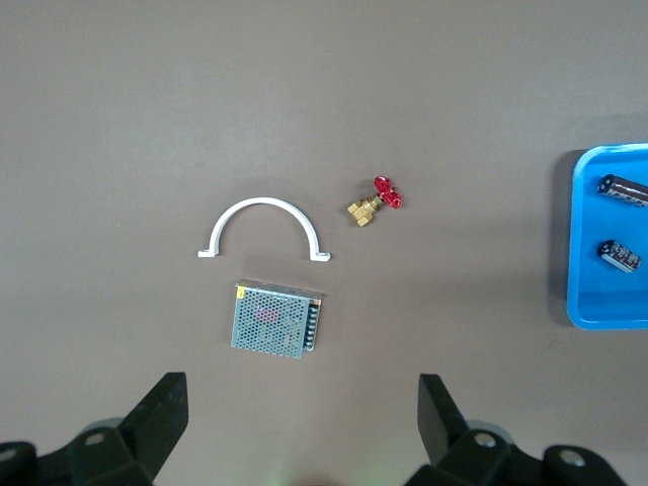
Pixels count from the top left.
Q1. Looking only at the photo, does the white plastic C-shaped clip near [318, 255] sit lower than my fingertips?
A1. no

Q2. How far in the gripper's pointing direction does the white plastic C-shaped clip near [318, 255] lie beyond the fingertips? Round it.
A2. 42 centimeters

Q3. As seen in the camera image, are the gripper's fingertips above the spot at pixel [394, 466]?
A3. yes

